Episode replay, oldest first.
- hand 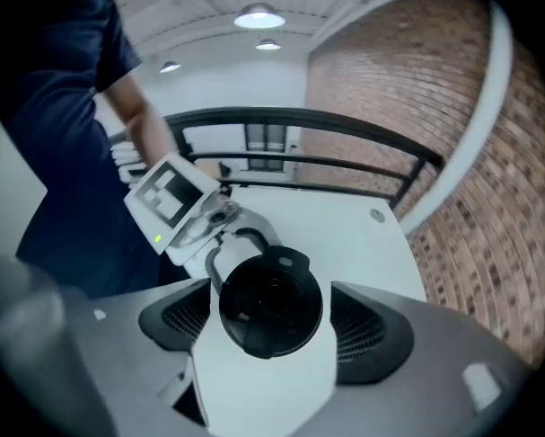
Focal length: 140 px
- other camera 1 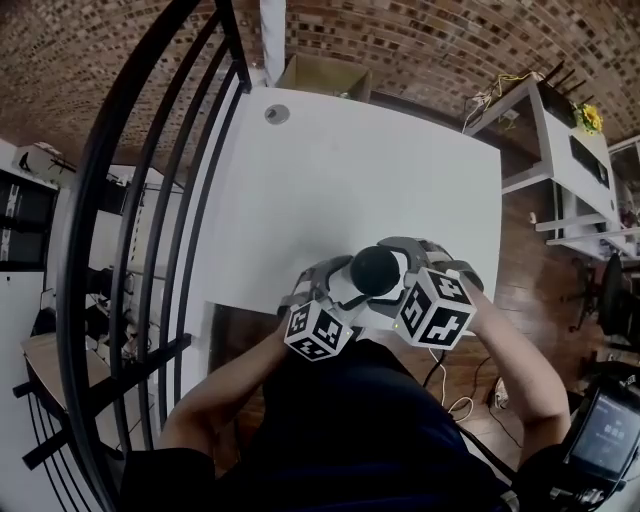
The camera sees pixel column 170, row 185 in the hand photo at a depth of 0.11 m.
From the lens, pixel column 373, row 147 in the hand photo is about 1.12 m away.
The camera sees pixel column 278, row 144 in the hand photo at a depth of 4.27 m.
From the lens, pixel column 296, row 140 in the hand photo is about 4.37 m away.
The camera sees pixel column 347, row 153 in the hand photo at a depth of 1.61 m.
